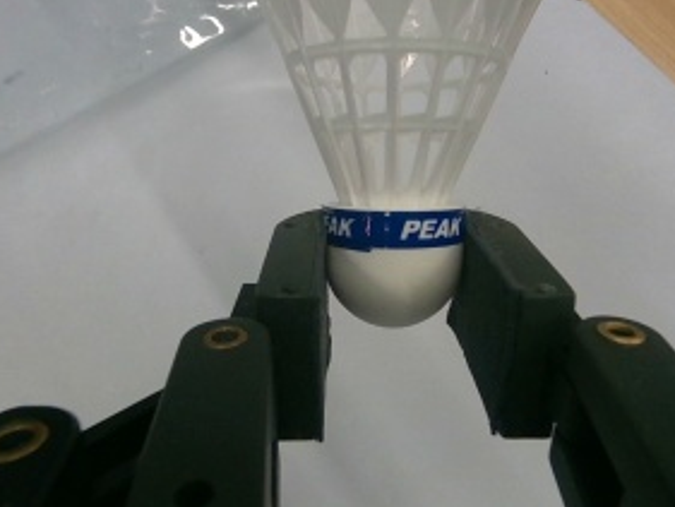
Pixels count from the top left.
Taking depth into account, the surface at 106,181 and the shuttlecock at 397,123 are 20.8 centimetres apart.
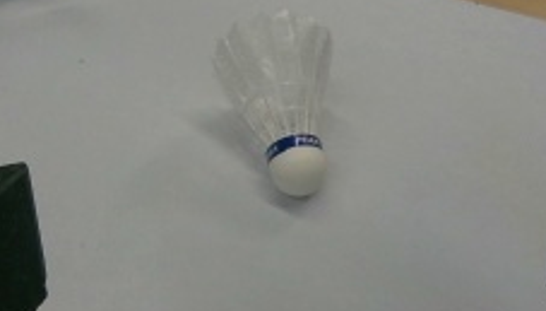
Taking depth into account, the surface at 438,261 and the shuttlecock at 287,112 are 9.2 centimetres apart.
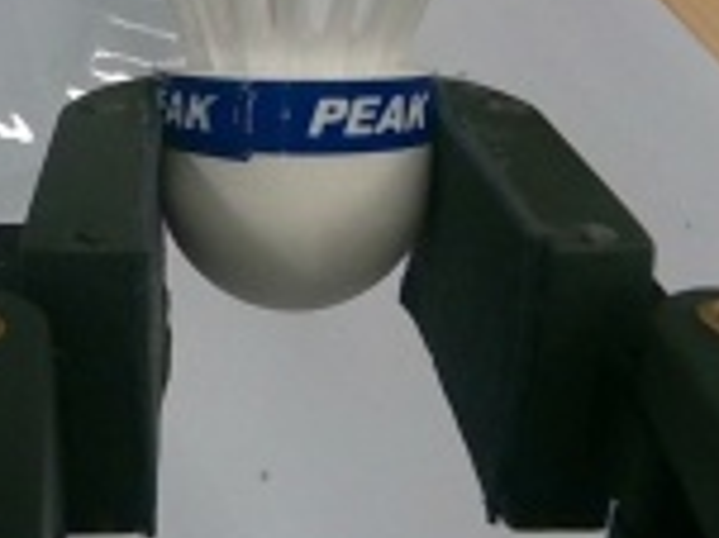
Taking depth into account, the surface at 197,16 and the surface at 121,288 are 3.0 centimetres apart.
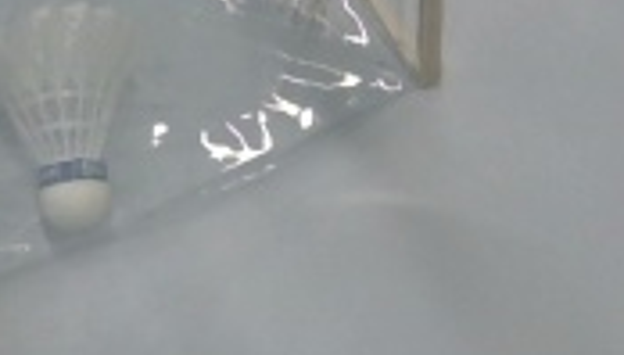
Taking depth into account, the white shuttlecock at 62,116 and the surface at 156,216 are 6.2 centimetres apart.
